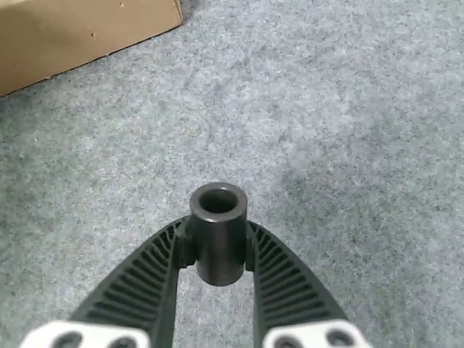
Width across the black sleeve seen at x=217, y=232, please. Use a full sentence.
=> Width-wise, the black sleeve seen at x=217, y=232 comes in at 25 mm.
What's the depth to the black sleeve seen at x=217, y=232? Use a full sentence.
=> Relative to the camera, the black sleeve seen at x=217, y=232 sits at a depth of 111 mm.
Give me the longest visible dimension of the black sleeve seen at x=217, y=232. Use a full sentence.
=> Judging from the image, the black sleeve seen at x=217, y=232 is about 40 mm long.
